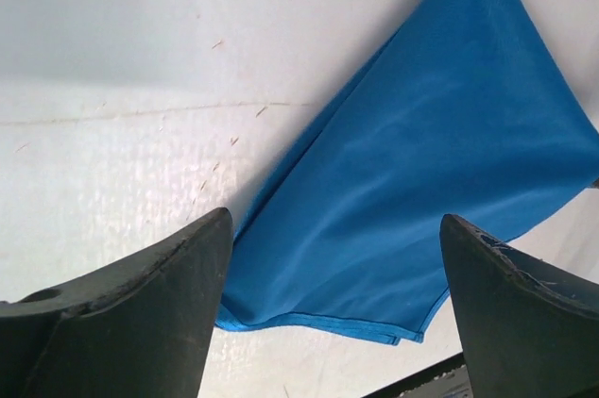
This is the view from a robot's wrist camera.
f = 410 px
1. How far is the cloth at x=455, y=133 displaced sideways from the gripper fingers? No need to be exact.
Maybe 77 millimetres to the right.
2. Robot, how far forward along the approach axis is the cloth from your fingertips? No need to be exact.
Close to 104 millimetres.
